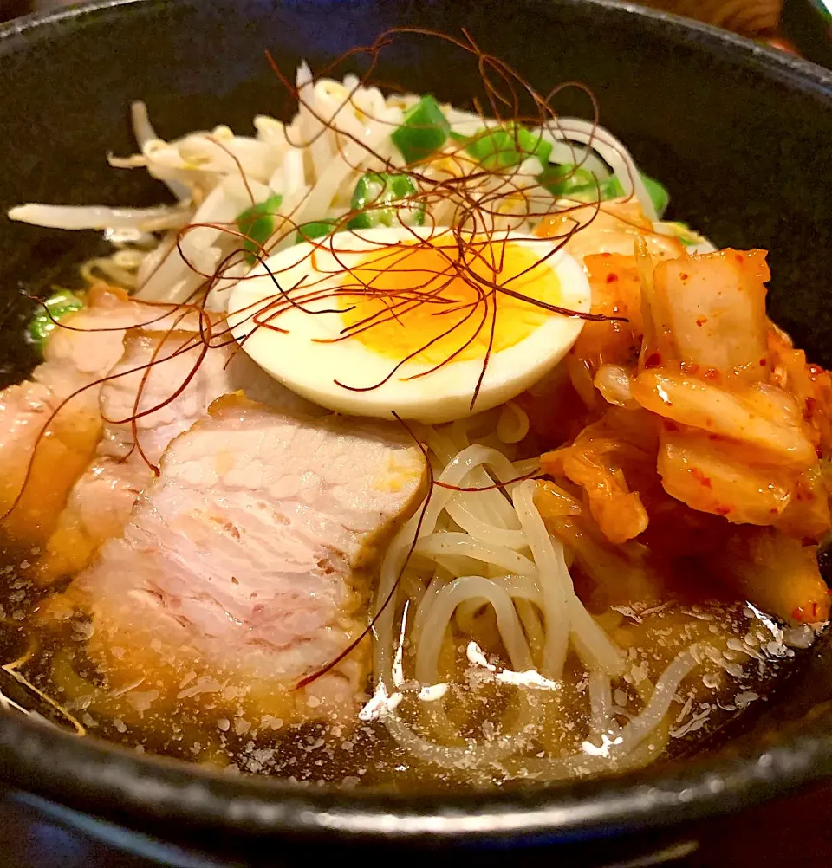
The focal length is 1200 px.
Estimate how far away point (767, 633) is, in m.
0.179
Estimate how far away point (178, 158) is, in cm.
23.6
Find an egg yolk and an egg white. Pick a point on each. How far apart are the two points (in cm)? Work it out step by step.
Egg yolk: at (447, 300), depth ≈ 18.7 cm
Egg white: at (374, 367), depth ≈ 17.9 cm
Difference in the image plane ≈ 1.6 cm
Depth difference = 18.7 − 17.9 = 0.8 cm
Total distance = √(difference in the image plane² + depth difference²) = √(1.6² + 0.8²) = 1.8 cm
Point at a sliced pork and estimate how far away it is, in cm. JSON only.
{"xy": [255, 557], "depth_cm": 17.2}
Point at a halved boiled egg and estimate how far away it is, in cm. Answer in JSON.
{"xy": [411, 320], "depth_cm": 18.6}
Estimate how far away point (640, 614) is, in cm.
18.0
